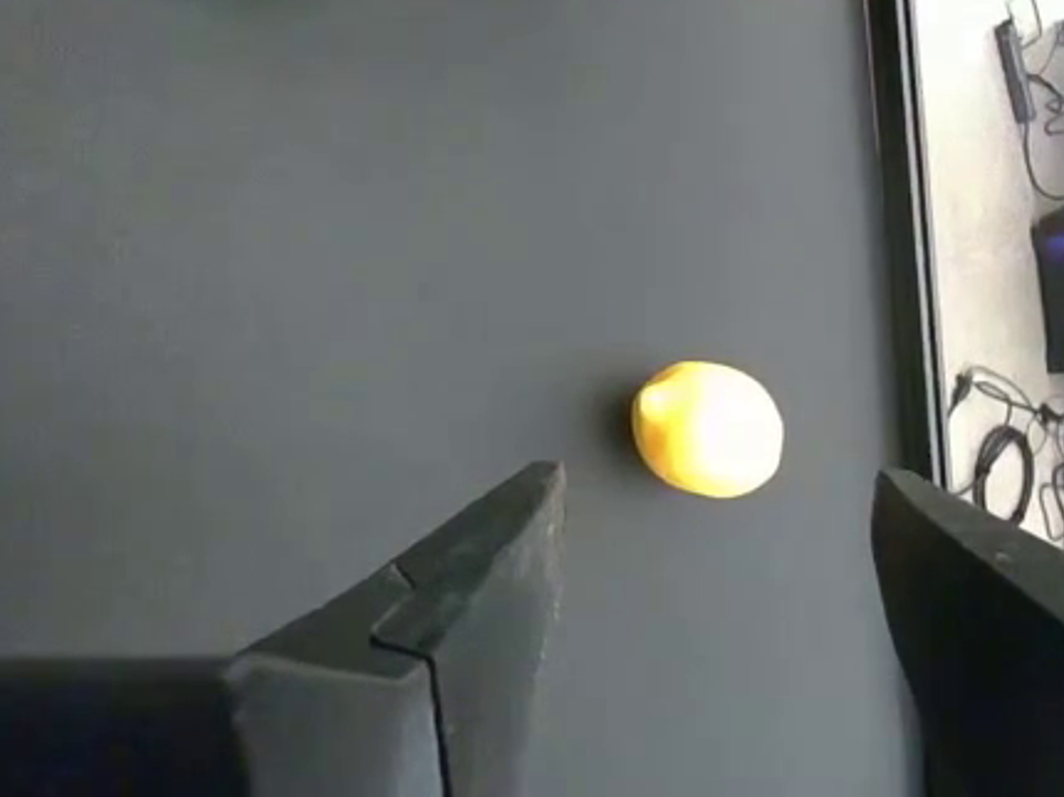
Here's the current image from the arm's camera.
How far is the lemon seen at x=708, y=422 from where the picture was taken? Reply in plain English. Answer: That's 12 inches.
Would a 5.9 inches slot accommodate the lemon seen at x=708, y=422 widthwise? Answer yes or no. Answer: Yes.
